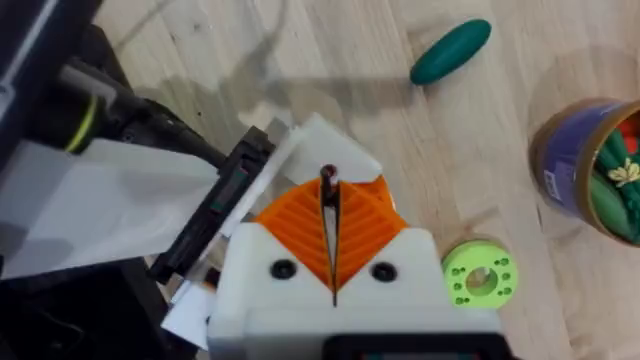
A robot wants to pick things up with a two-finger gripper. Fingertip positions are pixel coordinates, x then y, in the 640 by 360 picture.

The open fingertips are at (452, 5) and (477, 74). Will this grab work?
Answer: Yes

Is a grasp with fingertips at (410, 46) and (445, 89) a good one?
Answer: Yes

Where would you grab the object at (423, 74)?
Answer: [[431, 31], [460, 76]]

